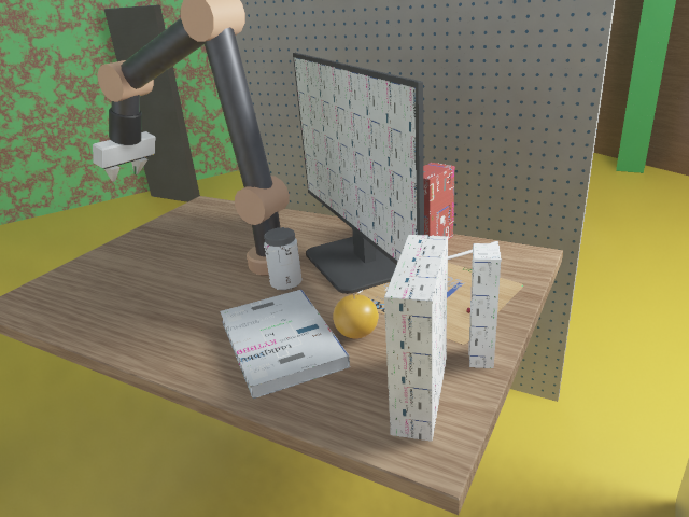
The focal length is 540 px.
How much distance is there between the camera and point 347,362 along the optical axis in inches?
33.35

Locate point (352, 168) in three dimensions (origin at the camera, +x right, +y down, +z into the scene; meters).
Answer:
(0.016, -0.174, 1.043)

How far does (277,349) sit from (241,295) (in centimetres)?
24.0

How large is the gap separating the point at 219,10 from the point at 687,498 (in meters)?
1.351

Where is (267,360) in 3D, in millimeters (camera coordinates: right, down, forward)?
(-120, 159, 844)

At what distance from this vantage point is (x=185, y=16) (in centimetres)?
95.6

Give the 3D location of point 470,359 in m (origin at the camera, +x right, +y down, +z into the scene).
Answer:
(0.192, 0.153, 0.821)

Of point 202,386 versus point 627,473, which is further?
point 627,473

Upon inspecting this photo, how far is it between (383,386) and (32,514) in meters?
1.136

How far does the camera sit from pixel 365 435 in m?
0.721

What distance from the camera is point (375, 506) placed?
1.332m

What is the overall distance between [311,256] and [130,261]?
1.410 ft

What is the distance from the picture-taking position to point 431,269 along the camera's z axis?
66.8cm

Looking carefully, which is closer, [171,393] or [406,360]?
[406,360]

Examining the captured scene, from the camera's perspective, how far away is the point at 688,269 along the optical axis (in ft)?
7.262

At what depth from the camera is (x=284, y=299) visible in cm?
100.1

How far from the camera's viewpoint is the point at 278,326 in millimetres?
924

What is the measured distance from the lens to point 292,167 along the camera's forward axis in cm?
170.6

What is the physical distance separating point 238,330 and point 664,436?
122.8 cm

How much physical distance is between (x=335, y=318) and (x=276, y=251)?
0.211m

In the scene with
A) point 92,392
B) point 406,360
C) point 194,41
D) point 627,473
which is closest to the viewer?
point 406,360

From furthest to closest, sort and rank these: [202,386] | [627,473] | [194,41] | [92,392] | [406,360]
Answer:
1. [92,392]
2. [627,473]
3. [194,41]
4. [202,386]
5. [406,360]
